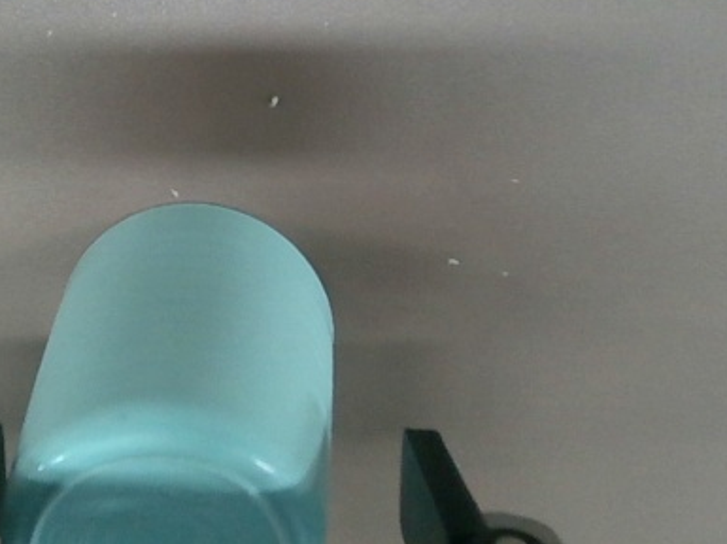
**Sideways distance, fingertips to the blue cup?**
Left 0.4 cm

